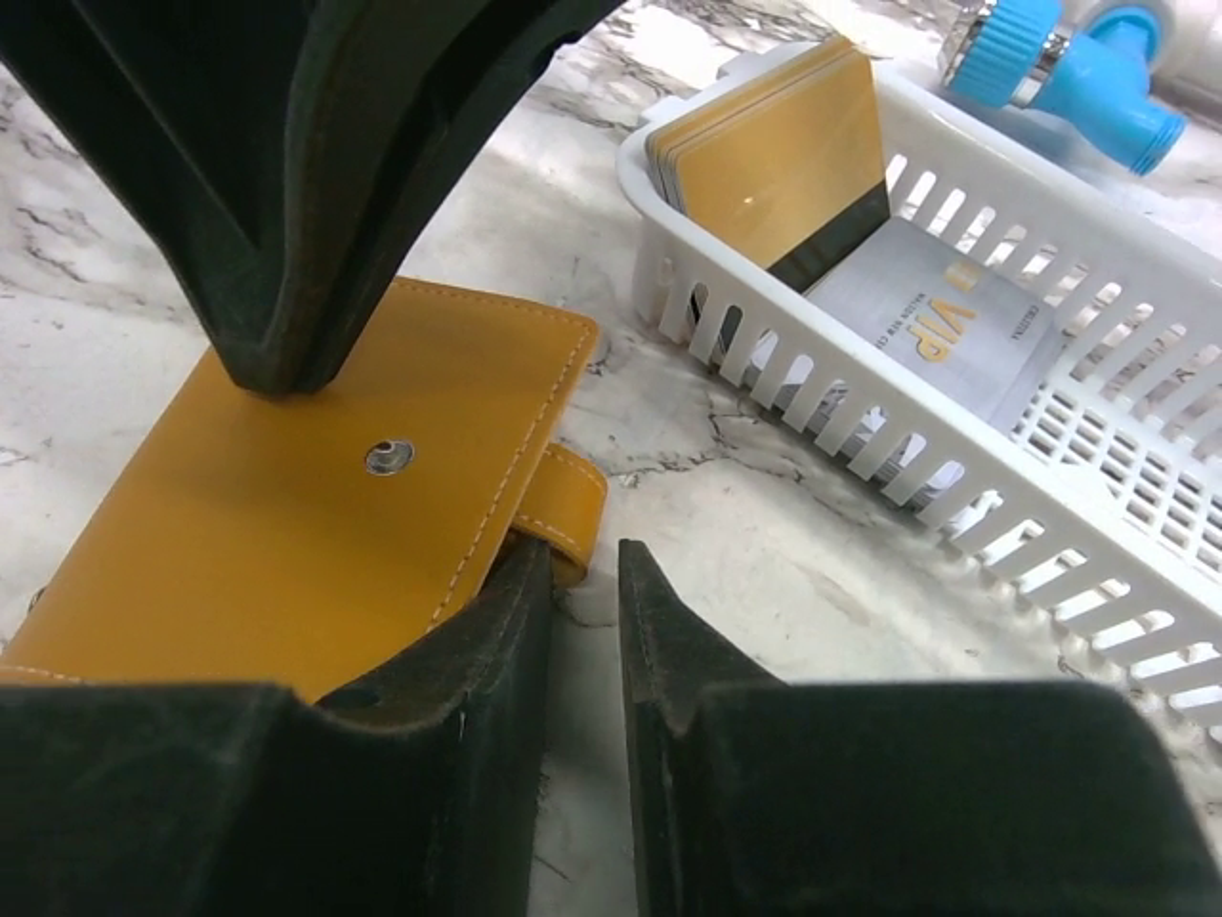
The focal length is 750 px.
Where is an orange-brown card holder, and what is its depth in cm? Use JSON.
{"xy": [289, 554], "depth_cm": 12.2}
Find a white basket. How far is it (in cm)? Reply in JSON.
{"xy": [860, 440], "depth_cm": 17.3}
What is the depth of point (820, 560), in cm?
17.0
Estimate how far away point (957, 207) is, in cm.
22.4
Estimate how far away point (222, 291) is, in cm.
12.4
